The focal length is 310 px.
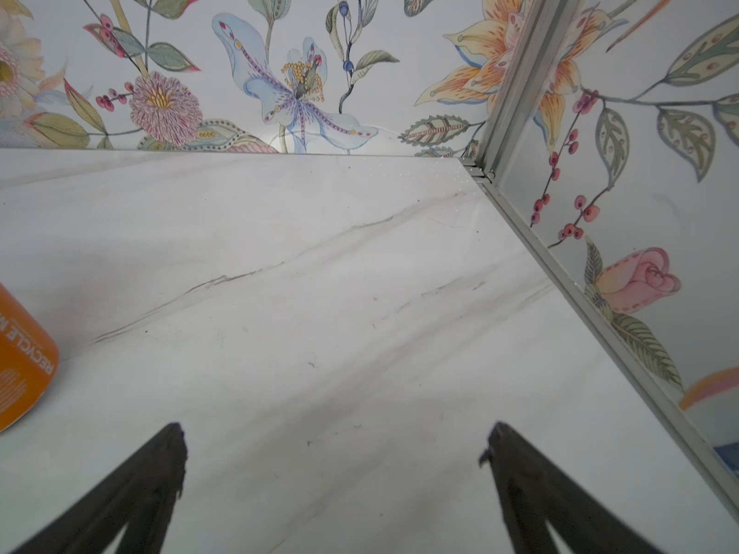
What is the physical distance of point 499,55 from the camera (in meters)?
0.41

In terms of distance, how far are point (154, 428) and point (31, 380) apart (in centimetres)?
6.6

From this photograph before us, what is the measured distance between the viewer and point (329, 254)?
0.28 metres

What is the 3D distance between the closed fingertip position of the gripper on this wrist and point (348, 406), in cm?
10.0

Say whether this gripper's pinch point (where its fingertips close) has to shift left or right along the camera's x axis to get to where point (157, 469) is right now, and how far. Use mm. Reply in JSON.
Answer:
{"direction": "left", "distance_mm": 43}

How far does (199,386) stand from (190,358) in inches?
0.81

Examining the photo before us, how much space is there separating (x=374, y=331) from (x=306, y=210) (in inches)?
6.03

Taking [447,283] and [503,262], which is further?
[503,262]

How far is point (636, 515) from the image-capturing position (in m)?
0.18

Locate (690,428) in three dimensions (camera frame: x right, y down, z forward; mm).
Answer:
(245, 109, 275)

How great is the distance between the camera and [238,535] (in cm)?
14.4

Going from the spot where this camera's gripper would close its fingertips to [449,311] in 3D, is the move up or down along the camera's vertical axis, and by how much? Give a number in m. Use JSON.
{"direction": "up", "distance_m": 0.021}

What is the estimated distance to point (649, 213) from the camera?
0.30m

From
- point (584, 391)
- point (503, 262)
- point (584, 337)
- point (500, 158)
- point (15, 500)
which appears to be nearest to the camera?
point (15, 500)

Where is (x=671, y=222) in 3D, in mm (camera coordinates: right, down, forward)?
(248, -43, 286)

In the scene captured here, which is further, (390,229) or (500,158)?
(500,158)

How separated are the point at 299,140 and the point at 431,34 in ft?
0.70

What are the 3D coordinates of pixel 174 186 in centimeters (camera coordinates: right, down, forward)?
(-21.6, -9.4, 31.7)

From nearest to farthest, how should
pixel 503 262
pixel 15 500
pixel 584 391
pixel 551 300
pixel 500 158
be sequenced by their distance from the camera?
1. pixel 15 500
2. pixel 584 391
3. pixel 551 300
4. pixel 503 262
5. pixel 500 158

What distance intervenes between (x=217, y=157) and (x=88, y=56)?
0.610ft

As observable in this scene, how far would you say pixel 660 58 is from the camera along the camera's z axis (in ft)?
0.95

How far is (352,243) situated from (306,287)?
68mm

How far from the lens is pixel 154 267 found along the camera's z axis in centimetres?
23.9

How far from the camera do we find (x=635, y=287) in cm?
31.6

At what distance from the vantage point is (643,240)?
1.008 ft

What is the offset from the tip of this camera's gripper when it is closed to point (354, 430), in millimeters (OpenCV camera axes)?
(2, 37, 88)

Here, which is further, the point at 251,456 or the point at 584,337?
the point at 584,337
